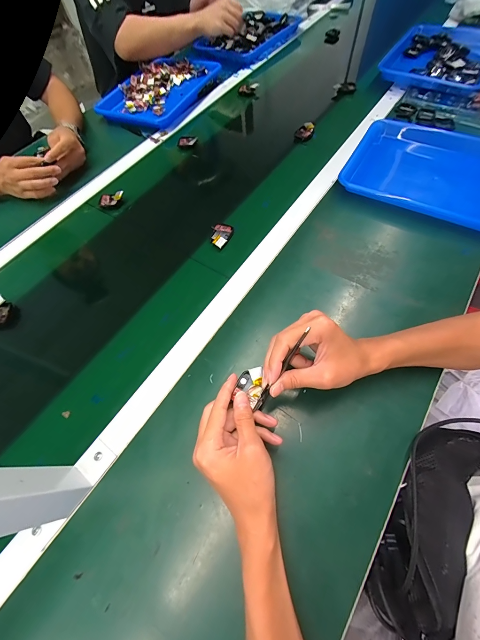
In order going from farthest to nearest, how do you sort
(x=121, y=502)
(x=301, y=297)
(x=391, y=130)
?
(x=391, y=130), (x=301, y=297), (x=121, y=502)

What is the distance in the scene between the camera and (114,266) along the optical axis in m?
1.22

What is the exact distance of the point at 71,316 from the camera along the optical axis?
3.599 feet

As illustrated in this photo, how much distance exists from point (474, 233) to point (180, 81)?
867mm

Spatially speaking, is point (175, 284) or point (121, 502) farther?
point (175, 284)

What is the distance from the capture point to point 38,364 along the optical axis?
693mm

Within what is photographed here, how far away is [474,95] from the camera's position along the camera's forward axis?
2.034 feet

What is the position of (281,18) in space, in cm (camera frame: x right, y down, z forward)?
(14.1, -103.5, 92.1)

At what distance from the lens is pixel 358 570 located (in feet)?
0.92

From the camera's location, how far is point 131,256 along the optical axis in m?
1.27

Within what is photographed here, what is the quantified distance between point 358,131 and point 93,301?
42.80 inches

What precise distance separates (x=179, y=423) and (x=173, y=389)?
0.156 feet

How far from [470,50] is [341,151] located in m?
0.42

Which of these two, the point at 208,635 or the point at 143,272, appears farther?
the point at 143,272

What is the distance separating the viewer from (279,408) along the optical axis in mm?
366

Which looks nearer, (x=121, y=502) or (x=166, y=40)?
(x=121, y=502)

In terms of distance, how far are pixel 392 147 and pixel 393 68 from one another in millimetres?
255

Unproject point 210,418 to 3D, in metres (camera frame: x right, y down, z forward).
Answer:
(-0.032, 0.107, 0.290)

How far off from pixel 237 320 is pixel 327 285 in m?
0.16

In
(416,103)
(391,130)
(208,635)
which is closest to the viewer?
(208,635)

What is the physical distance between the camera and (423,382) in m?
0.35

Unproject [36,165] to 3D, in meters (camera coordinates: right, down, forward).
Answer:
(-0.425, -0.323, 0.560)

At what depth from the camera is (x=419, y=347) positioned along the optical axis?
318 millimetres
